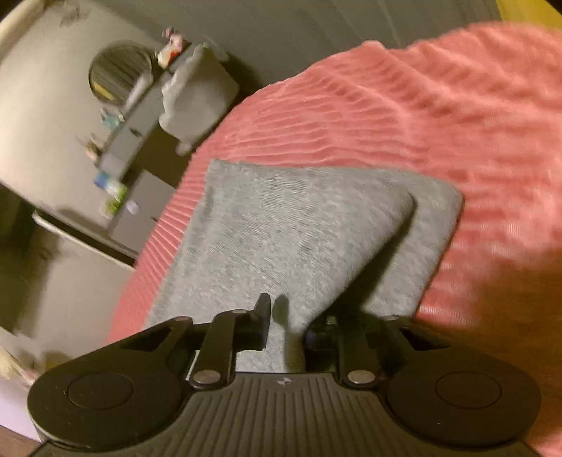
Is the camera more than 30 centimetres away from the grey floor at (316, 27)? Write 1 for yes and 0 for no.

1

Distance of the bedspread at (438, 116) from the lens?

The bedspread at (438, 116) sits about 16 centimetres away.

Quick one: depth of the grey chair at (197, 94)?

About 103 centimetres from the camera.

